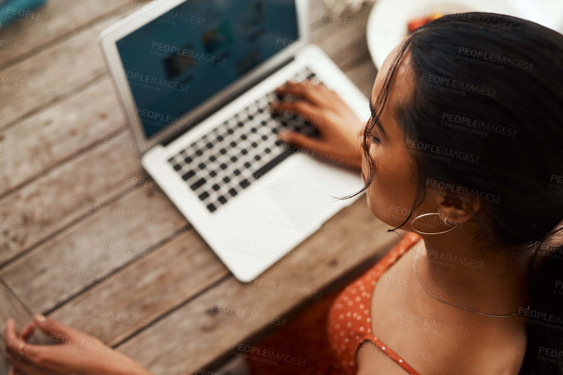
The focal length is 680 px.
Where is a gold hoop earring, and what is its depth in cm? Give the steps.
Pixel: (437, 232)
Opposite edges: (410, 222), (457, 226)
Apparent size = sqrt((457 - 410)^2 + (226 - 222)^2) = 47 px
Actual size: about 4.6 cm
Depth = focal length * actual size / apparent size = 680 * 4.6 / 47 = 66.6 cm
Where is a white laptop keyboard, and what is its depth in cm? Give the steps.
Pixel: (238, 151)
Opposite edges: (190, 187), (317, 80)
Apparent size = sqrt((317 - 190)^2 + (187 - 80)^2) = 166 px
Actual size: about 23.4 cm
Depth = focal length * actual size / apparent size = 680 * 23.4 / 166 = 95.9 cm
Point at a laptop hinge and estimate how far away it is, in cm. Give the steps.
Pixel: (232, 98)
Opposite edges: (162, 144), (292, 56)
Apparent size = sqrt((292 - 162)^2 + (144 - 56)^2) = 157 px
Actual size: about 23.3 cm
Depth = focal length * actual size / apparent size = 680 * 23.3 / 157 = 100.9 cm
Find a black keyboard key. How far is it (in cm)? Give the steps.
Pixel: (271, 164)
Opposite edges: (253, 176), (290, 152)
Apparent size = sqrt((290 - 253)^2 + (176 - 152)^2) = 44 px
Actual size: about 6.3 cm
Depth = focal length * actual size / apparent size = 680 * 6.3 / 44 = 97.4 cm
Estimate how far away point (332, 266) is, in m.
0.914
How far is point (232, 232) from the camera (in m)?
0.910
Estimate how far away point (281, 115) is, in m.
0.983
